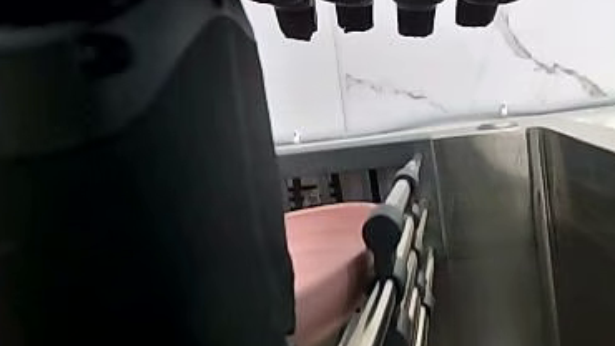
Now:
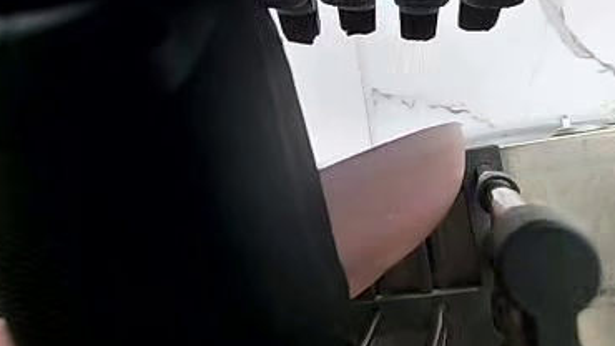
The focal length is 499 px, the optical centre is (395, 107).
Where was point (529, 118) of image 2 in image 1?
[475, 106]
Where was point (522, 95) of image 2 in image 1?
[471, 86]
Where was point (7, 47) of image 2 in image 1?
on the gripper
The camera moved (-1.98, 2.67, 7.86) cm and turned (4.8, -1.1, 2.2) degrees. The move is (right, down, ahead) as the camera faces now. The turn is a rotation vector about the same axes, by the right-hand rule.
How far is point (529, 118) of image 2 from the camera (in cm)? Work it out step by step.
Same point in image 1: (475, 106)
Lens distortion: small
Corrected for the turn = (475, 106) rotated by (-4.8, 1.1, -2.2) degrees = (486, 145)
Parallax in x = 486 - 529 = -43 px
Pixels from centre = 486 - 395 = 91 px
Depth = (focal length · move right - pixels from centre · move ahead) / parallax = (499 · (-1.98) - 91 · 7.86) / (-43) = (-988.02 - 715.26) / (-43) = -1703.28 / (-43) = 39.6 cm
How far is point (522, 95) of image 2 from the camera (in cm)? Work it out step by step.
Same point in image 1: (471, 86)
Lens distortion: small
Corrected for the turn = (471, 86) rotated by (-4.8, 1.1, -2.2) degrees = (481, 125)
Parallax in x = 481 - 522 = -41 px
Pixels from centre = 481 - 395 = 86 px
Depth = (focal length · move right - pixels from centre · move ahead) / parallax = (499 · (-1.98) - 86 · 7.86) / (-41) = (-988.02 - 675.96) / (-41) = -1663.98 / (-41) = 40.6 cm
